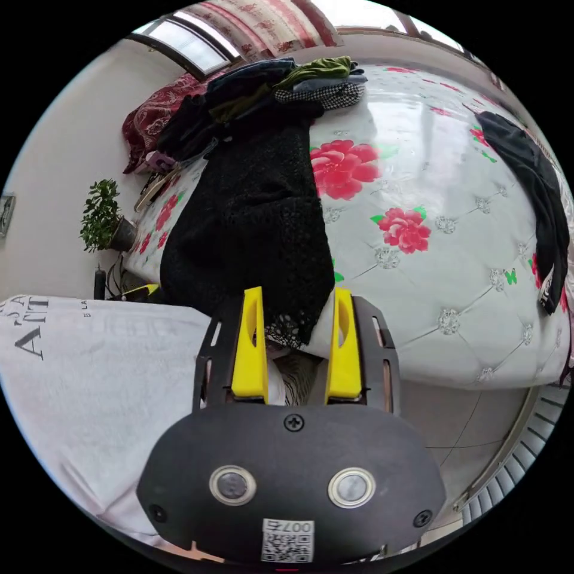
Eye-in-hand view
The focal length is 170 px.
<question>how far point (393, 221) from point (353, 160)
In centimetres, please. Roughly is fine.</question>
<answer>16</answer>
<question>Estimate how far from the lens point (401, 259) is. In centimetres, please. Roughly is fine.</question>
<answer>19</answer>
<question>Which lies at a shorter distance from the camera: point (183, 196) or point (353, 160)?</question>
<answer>point (353, 160)</answer>
